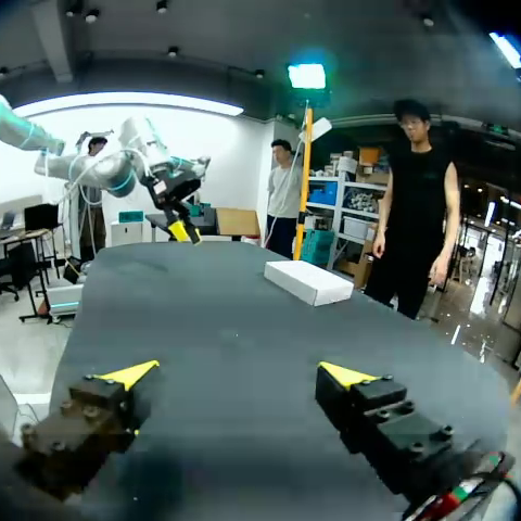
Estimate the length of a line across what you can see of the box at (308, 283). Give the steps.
Real span ≈ 22.9 cm
Edges: (265, 266), (346, 299)
Span in pixels = sqrt((346 - 265)^2 + (299 - 266)^2) = 87 px
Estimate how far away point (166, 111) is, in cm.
268.5
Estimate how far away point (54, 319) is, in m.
1.449
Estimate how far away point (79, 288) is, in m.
1.481
